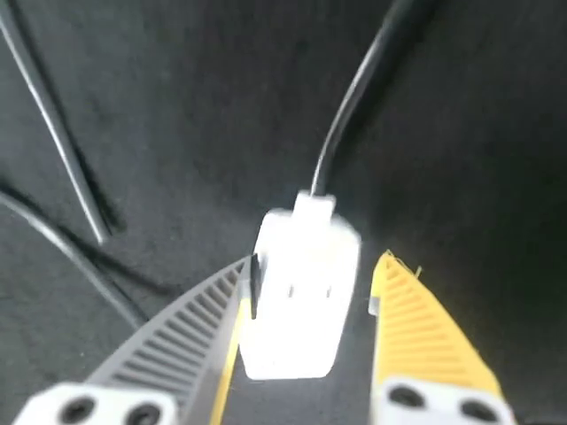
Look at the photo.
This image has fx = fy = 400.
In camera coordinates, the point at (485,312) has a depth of 5.7 in.
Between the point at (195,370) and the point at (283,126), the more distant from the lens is the point at (283,126).
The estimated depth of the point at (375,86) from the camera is 4.9 in.
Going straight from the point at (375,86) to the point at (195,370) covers 3.7 in.
